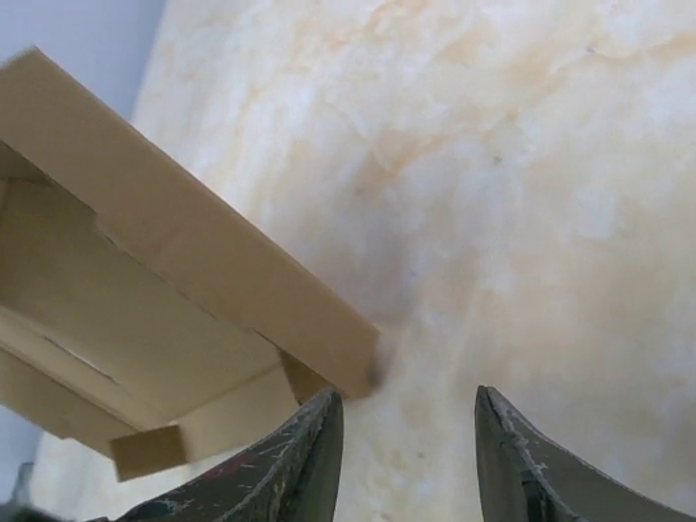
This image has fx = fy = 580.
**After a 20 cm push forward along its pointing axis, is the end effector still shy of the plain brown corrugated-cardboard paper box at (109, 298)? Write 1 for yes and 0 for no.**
0

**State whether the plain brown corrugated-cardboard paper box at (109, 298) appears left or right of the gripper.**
Left.

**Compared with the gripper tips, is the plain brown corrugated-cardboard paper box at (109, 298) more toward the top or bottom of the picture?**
Top.

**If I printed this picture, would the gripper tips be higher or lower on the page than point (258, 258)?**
Lower.

